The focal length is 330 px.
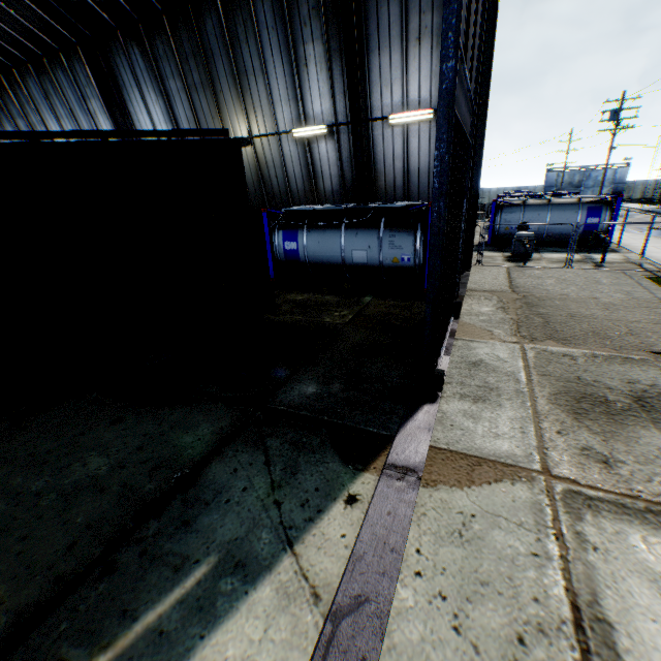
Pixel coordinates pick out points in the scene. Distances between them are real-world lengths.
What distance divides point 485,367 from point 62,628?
7.00 meters

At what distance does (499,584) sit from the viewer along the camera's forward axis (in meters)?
3.08

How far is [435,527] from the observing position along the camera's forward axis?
362 cm

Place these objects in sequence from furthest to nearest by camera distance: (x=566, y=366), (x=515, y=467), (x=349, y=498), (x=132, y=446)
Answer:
(x=566, y=366), (x=132, y=446), (x=515, y=467), (x=349, y=498)

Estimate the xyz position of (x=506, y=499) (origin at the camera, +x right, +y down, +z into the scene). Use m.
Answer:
(2.08, 1.99, 3.90)

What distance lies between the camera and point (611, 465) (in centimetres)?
428

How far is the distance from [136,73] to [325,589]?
21.6 meters

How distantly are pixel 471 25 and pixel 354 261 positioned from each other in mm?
7717

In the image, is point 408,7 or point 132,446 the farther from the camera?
point 408,7

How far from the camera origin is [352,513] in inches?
151

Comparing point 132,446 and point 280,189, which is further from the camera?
point 280,189

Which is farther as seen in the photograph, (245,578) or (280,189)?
(280,189)

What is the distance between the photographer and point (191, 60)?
14547 millimetres

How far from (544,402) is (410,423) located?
2.42 meters

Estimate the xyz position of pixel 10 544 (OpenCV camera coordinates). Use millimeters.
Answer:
(-3570, 2394, 3691)

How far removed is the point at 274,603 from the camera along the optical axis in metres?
3.02

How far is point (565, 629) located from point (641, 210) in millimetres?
58583

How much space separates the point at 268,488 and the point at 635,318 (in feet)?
33.3

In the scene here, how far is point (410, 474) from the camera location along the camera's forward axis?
4.25 meters

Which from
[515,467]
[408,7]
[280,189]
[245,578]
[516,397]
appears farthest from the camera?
[280,189]

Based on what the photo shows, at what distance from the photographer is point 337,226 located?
12562 mm

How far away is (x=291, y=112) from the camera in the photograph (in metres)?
14.2

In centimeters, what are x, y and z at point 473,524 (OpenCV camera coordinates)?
(157, 213, 363)
